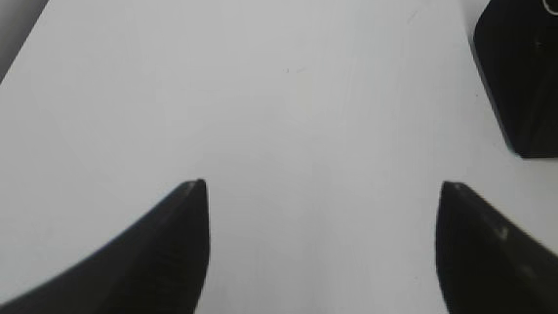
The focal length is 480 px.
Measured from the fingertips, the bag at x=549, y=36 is 287 millimeters away.
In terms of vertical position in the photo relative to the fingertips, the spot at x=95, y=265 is further down.
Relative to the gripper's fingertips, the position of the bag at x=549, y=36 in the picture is higher.
